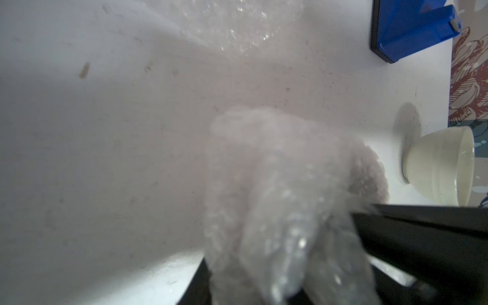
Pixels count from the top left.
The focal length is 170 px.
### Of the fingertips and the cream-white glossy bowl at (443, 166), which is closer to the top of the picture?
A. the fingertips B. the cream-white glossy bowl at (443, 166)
B

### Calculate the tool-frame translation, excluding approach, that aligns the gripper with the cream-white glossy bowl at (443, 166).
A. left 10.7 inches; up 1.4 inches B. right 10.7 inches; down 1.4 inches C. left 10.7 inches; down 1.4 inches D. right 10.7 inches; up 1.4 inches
B

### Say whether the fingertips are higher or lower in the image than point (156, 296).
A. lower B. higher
B

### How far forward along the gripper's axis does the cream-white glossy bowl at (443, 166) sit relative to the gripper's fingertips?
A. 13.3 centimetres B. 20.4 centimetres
A

